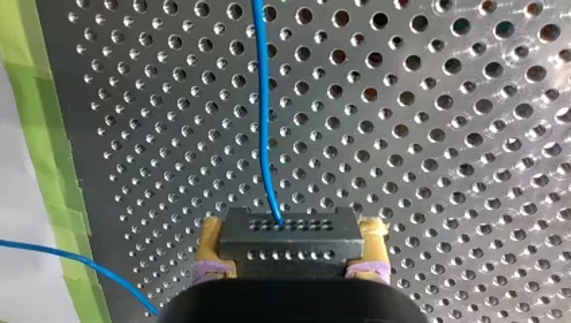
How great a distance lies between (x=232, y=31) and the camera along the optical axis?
0.235m

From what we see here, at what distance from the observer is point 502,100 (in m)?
0.216

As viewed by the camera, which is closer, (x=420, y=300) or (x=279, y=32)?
(x=279, y=32)

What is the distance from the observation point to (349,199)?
10.77 inches

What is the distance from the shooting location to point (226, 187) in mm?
295

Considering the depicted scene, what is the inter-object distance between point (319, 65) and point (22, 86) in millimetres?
214

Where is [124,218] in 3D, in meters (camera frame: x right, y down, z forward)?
(-0.137, 0.039, 0.344)

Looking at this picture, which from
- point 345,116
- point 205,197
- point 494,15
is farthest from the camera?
point 205,197

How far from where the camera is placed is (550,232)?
0.807ft

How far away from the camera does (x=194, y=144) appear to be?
28.3cm

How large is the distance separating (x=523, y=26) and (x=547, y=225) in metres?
0.122

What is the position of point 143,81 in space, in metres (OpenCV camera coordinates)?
(-0.095, -0.060, 0.268)

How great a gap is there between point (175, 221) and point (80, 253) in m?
0.120

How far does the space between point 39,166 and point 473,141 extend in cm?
31.9

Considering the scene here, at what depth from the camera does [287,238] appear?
0.361 feet

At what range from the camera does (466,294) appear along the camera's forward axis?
0.289 m

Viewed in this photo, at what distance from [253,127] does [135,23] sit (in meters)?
0.095

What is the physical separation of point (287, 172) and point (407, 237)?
92mm

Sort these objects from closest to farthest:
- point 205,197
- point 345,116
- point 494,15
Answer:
1. point 494,15
2. point 345,116
3. point 205,197

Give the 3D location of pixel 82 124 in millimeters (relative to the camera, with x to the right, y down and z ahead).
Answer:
(-149, -35, 297)

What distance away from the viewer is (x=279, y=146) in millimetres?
266

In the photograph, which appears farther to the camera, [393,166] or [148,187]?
[148,187]

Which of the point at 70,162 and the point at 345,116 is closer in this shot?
the point at 345,116
